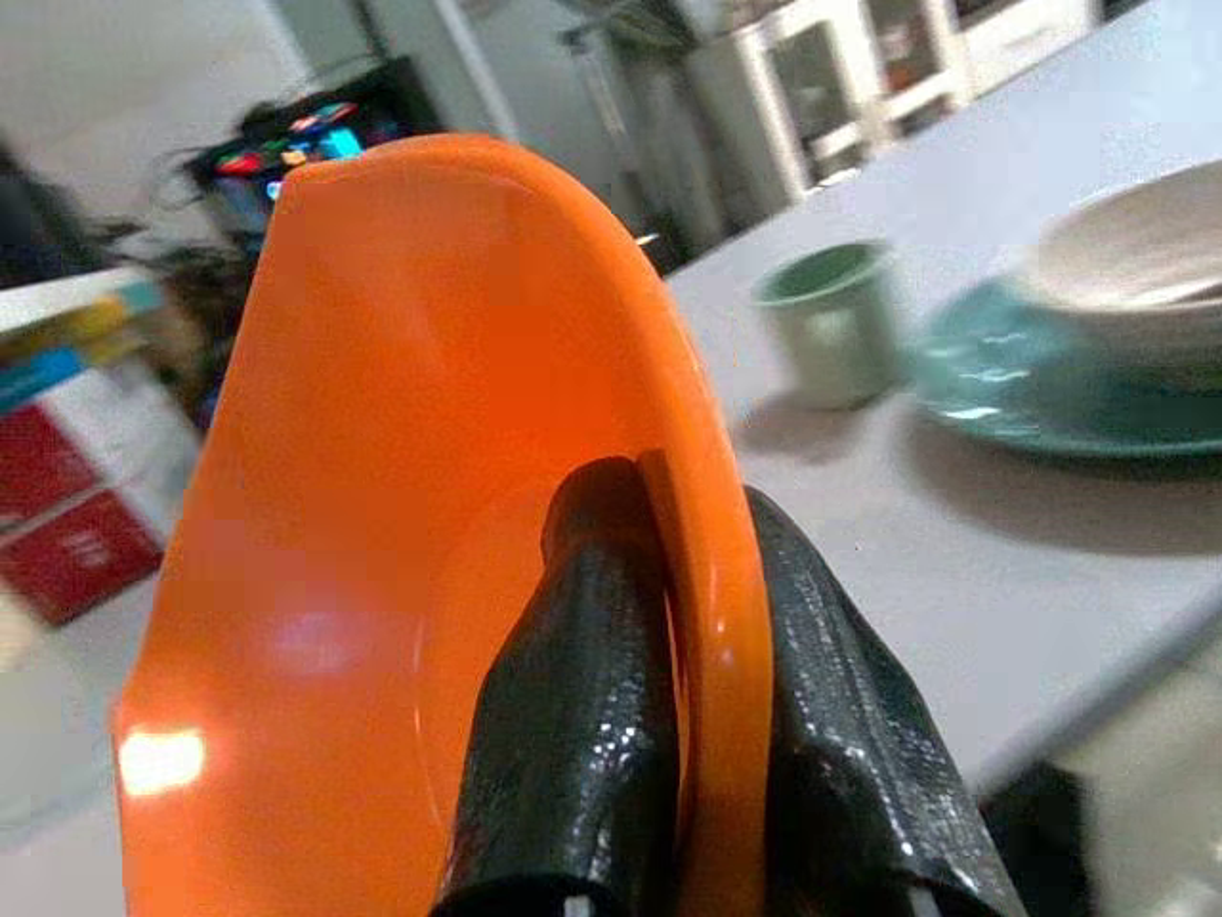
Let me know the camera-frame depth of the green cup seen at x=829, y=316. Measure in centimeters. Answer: 43.2 centimeters.
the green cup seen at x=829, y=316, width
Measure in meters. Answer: 0.068 meters.
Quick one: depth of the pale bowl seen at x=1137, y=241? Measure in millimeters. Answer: 367 millimeters.
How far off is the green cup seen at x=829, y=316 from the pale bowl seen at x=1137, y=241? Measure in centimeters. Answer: 14.6 centimeters.
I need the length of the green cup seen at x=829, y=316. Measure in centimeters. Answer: 9.6 centimeters.
